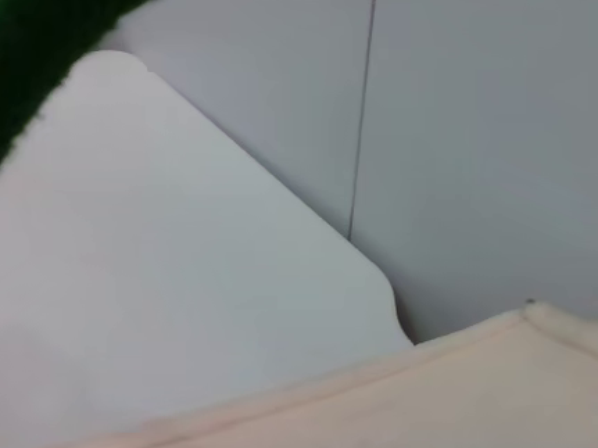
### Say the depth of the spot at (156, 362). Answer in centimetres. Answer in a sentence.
It's roughly 41.9 cm from the lens.

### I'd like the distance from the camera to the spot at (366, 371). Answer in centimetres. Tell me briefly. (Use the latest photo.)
Somewhere near 39.9 cm.

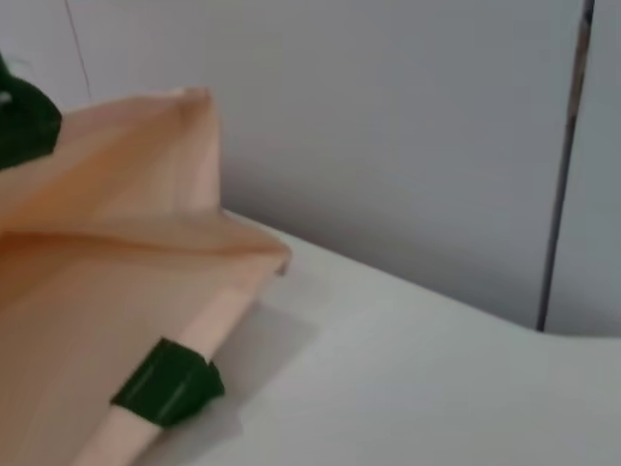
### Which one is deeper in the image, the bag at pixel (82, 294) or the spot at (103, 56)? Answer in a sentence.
My answer is the spot at (103, 56).

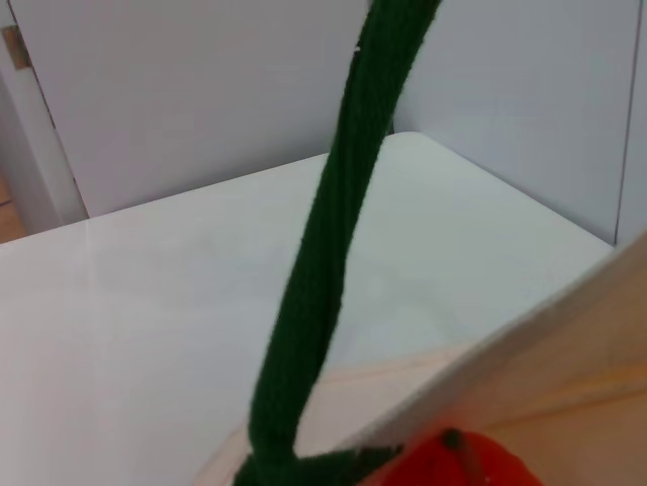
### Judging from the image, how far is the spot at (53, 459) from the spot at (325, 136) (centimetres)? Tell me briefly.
Roughly 50.9 cm in a straight line.

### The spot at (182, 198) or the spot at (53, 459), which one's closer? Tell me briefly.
Going with the spot at (53, 459).

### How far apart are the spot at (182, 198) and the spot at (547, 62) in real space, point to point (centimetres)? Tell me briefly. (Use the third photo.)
Approximately 40.9 cm.

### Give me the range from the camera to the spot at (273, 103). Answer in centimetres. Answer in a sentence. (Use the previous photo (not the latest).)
I'd estimate 44.6 cm.

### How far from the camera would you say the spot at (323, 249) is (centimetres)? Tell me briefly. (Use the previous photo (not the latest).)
Estimated at 45.8 cm.

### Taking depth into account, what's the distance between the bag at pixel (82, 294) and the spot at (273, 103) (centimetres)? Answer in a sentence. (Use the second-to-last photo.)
The distance is about 16.1 cm.

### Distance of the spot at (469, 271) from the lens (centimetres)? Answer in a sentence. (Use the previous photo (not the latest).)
It's 41.6 cm away.

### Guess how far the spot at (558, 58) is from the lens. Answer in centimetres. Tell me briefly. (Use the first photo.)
About 32.9 cm from the camera.

